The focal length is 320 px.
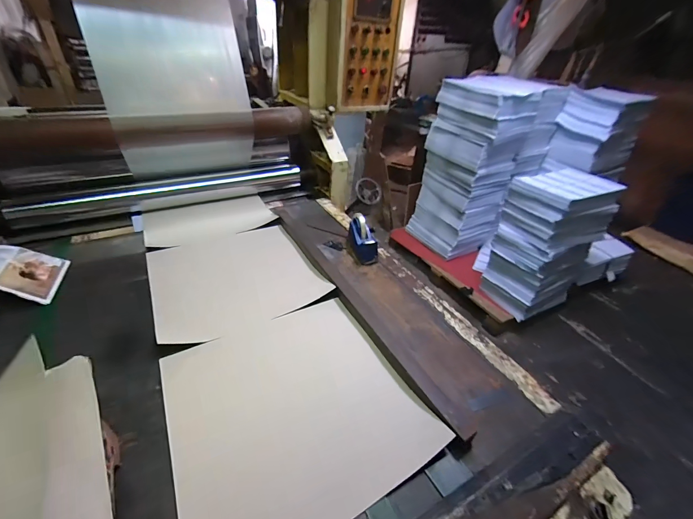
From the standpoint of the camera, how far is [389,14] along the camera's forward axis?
4.109 feet

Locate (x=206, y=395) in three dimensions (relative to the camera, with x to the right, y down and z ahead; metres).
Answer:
(-0.306, 0.296, 0.690)

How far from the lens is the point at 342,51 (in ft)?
4.046

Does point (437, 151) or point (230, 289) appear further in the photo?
point (437, 151)

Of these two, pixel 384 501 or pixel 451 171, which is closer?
pixel 384 501

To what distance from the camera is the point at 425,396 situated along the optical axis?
62.8 centimetres

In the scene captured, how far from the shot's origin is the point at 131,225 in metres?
1.149

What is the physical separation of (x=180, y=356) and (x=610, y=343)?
2.344 m

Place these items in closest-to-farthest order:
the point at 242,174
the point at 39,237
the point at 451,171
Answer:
the point at 39,237
the point at 242,174
the point at 451,171

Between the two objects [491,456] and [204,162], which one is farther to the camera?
[204,162]

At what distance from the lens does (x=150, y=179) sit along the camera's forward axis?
123.0 centimetres

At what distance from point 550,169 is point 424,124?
3.386ft

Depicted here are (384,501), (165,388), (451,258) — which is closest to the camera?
(384,501)

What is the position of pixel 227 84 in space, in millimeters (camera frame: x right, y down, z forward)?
(-411, -605, 1095)

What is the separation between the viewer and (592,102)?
6.598 ft

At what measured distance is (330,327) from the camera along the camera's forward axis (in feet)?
2.639

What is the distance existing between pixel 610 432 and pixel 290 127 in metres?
1.954

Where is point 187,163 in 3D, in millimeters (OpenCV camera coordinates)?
(-610, -370, 1214)

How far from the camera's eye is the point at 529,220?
1.710m

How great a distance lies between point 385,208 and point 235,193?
1.601m

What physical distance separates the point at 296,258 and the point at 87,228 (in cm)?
77.4

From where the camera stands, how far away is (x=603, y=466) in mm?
557

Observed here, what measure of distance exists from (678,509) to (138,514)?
1877mm
